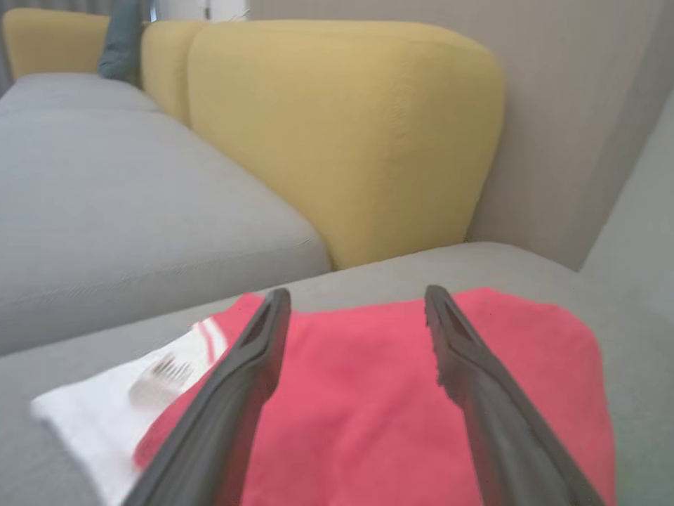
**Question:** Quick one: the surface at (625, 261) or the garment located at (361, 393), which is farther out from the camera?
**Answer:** the surface at (625, 261)

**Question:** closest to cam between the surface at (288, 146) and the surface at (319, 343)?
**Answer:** the surface at (319, 343)

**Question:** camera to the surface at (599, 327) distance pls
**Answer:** 38.0 centimeters

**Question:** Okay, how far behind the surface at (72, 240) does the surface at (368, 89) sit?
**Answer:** 8.9 centimeters

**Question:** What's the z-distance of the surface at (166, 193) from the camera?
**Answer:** 59.4 centimeters

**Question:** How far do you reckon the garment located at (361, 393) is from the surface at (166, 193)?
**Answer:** 53.5 centimeters

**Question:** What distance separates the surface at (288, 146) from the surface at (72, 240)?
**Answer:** 43.5 centimeters

